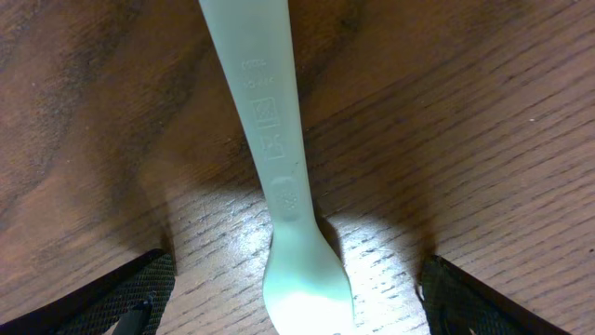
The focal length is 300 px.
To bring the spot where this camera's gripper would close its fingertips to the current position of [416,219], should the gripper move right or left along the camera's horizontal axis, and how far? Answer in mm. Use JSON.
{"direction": "right", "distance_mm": 36}

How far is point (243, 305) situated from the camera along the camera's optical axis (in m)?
0.102

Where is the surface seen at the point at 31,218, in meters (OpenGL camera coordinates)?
(-0.082, -0.016, -0.092)

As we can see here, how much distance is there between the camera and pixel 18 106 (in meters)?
0.080

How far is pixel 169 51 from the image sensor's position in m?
0.074

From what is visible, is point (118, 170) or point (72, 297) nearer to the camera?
point (72, 297)

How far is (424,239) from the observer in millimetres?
91

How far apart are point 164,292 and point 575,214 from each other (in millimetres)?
124

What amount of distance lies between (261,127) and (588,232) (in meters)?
0.099

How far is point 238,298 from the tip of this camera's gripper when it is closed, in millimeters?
22

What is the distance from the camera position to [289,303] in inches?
3.44

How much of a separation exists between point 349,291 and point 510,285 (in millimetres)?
53

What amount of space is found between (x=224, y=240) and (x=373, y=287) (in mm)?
50

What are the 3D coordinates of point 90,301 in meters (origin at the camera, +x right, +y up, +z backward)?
(-0.043, -0.028, -0.063)

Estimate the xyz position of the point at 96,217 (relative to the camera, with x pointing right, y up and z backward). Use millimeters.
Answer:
(-61, -16, -92)

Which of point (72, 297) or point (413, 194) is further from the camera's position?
point (413, 194)

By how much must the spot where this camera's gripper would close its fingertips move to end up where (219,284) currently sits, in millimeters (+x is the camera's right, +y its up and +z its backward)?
(-24, -4, -4)

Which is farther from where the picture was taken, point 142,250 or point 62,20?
point 142,250

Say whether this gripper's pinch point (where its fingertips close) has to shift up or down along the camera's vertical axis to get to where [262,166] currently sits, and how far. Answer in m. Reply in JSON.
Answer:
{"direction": "up", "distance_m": 0.035}

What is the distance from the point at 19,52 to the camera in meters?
0.076

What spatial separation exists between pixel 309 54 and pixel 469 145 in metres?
0.049

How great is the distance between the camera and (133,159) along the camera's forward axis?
0.085 m

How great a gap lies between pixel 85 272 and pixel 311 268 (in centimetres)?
7.6

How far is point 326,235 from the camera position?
0.299 ft

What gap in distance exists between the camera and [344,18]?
0.071 m
